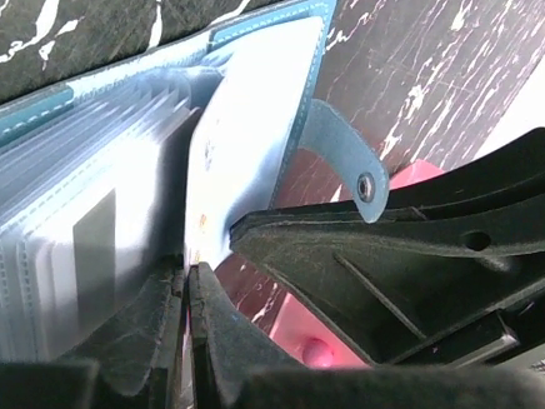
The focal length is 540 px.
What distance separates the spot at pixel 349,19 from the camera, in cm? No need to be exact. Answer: 20 cm
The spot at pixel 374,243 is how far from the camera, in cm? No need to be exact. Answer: 19 cm
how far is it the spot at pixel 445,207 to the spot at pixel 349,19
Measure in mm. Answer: 76 mm
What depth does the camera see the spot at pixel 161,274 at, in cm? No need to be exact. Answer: 13 cm
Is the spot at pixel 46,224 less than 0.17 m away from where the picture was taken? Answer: yep
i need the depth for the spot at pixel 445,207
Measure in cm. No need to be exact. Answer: 20 cm
